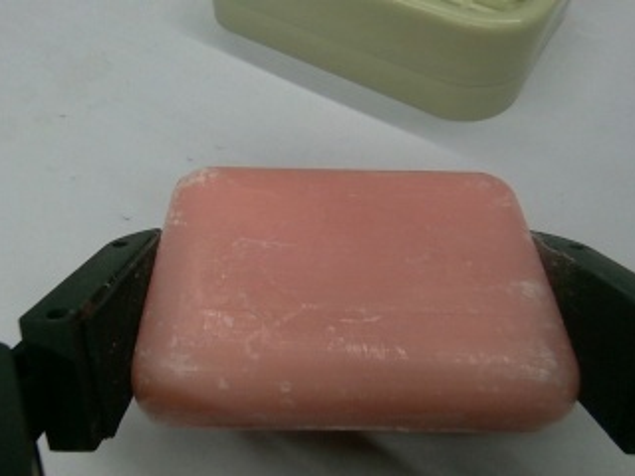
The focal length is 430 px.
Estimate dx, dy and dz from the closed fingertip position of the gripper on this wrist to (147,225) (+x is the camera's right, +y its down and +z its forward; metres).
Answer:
(-0.056, -0.010, 0.015)

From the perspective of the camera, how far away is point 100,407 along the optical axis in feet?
0.218

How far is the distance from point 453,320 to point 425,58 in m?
0.090

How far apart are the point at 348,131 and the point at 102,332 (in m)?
0.100

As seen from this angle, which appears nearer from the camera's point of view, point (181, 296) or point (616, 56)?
point (181, 296)

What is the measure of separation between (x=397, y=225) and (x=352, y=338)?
24 millimetres

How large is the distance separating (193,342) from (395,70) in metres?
0.109

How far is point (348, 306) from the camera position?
0.070 m

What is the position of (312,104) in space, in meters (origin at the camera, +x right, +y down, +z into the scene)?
(-0.002, -0.046, 0.148)

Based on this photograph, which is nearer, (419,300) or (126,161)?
(419,300)

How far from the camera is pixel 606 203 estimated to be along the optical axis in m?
0.126

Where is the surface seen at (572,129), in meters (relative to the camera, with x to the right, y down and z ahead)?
(0.081, -0.035, 0.139)

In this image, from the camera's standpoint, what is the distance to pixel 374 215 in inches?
3.20

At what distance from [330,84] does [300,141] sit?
0.090ft

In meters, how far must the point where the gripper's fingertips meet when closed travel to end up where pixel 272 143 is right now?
0.051

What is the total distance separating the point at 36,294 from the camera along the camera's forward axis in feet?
0.387

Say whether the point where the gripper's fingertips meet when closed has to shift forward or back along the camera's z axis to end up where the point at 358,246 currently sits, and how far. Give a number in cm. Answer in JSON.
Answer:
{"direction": "back", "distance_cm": 3.5}

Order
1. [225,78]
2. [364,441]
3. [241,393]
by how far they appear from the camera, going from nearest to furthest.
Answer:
[241,393] < [364,441] < [225,78]

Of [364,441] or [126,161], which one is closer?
[364,441]

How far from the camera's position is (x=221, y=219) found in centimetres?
8.0

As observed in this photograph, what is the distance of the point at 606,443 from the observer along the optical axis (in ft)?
0.322

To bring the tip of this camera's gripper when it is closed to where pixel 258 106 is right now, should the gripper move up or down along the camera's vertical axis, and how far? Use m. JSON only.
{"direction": "up", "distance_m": 0.052}

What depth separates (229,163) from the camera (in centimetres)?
13.7

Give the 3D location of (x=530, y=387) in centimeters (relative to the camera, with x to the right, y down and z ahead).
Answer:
(3.2, 2.2, 6.5)

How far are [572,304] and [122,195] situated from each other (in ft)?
0.403

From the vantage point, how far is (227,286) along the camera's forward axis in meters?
0.072

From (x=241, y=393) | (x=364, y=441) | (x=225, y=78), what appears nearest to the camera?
(x=241, y=393)
